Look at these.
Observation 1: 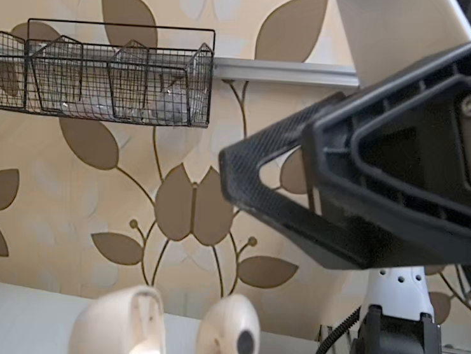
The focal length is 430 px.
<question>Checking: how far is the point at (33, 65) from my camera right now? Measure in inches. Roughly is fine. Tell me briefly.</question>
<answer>It's roughly 29 in from the lens.</answer>
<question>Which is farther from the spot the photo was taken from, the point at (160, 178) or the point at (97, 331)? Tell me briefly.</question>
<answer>Probably the point at (160, 178).</answer>
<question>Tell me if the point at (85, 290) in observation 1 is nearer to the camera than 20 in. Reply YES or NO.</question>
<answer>NO</answer>
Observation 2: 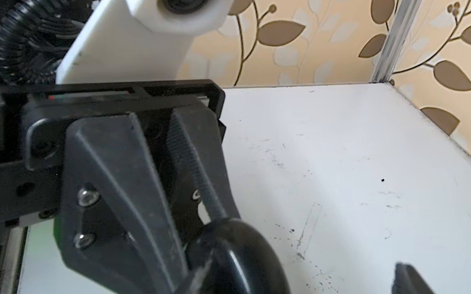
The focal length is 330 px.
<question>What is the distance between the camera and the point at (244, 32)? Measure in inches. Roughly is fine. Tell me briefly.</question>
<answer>Its depth is about 26 in.</answer>
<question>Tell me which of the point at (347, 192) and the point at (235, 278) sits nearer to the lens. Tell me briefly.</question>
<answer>Pretty sure it's the point at (235, 278).</answer>
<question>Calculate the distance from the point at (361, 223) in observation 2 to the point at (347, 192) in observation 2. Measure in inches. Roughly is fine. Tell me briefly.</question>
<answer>~2 in</answer>
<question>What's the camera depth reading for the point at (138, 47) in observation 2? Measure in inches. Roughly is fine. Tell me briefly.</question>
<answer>Maybe 6 in.</answer>
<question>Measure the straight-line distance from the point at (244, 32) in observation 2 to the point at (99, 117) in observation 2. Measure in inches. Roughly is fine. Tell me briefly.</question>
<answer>They're about 22 in apart.</answer>
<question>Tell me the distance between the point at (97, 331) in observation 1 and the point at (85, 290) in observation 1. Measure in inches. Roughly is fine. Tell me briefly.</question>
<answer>I get 33 in.</answer>
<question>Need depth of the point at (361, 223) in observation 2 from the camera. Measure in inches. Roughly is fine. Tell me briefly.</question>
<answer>That's 17 in.</answer>
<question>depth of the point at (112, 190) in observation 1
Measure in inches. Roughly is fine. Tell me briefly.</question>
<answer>Roughly 32 in.</answer>
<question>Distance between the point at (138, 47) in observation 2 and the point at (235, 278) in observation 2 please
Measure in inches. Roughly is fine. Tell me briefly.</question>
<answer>It comes to 4 in.</answer>
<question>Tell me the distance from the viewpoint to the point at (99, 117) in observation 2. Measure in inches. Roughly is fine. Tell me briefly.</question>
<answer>Maybe 6 in.</answer>
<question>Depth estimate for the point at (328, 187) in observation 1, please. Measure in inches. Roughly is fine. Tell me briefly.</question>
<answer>About 4 in from the camera.</answer>
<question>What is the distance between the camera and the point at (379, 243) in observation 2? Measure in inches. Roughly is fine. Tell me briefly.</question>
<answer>Close to 17 in.</answer>
